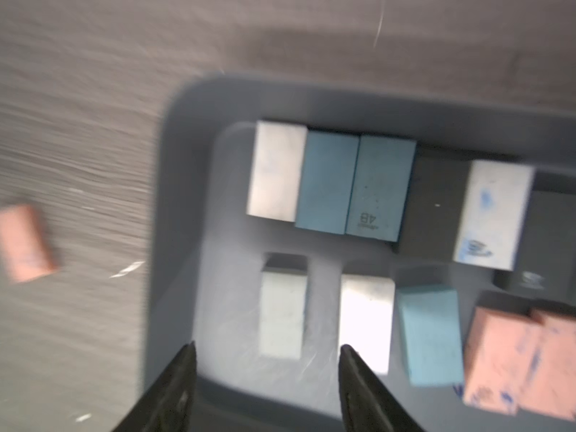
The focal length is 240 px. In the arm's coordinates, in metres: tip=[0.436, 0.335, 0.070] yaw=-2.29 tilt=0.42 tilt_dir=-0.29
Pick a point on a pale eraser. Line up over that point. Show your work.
Pale eraser: pixel (281, 314)
Where the gripper would land: (286, 311)
Error right in the image ≈ -0.002 m
Error up in the image ≈ -0.002 m
Image right, in the arm's axes = (cos(yaw), sin(yaw)) = (cos(-2.29), sin(-2.29)) = (-0.659, -0.752)
Image up, in the arm's axes = (-sin(yaw), cos(yaw)) = (0.752, -0.659)
Move = error right × image right + error up × image up = -0.002 × (-0.659, -0.752) + (-0.002) × (0.752, -0.659) = (0.000, 0.003) m
Target = tip + move = (0.436, 0.335) + (0.000, 0.003) = (0.436, 0.338) m
Length of the move = √(0.000² + 0.003²) = 0.003 m
Lined up already (within 0.02 m)? 0.003 < 0.02, so yes
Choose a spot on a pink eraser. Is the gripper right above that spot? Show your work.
Pink eraser: pixel (22, 243)
Where the gripper would land: (286, 311)
Error right in the image ≈ -0.172 m
Error up in the image ≈ 0.028 m
Image right, in the arm's axes = (cos(yaw), sin(yaw)) = (cos(-2.29), sin(-2.29)) = (-0.659, -0.752)
Image up, in the arm's axes = (-sin(yaw), cos(yaw)) = (0.752, -0.659)
Move = error right × image right + error up × image up = -0.172 × (-0.659, -0.752) + 0.028 × (0.752, -0.659) = (0.134, 0.111) m
Target = tip + move = (0.436, 0.335) + (0.134, 0.111) = (0.570, 0.446) m
Length of the move = √(0.134² + 0.111²) = 0.174 m
Lined up (within 0.02 m)? 0.174 ≥ 0.02, so no
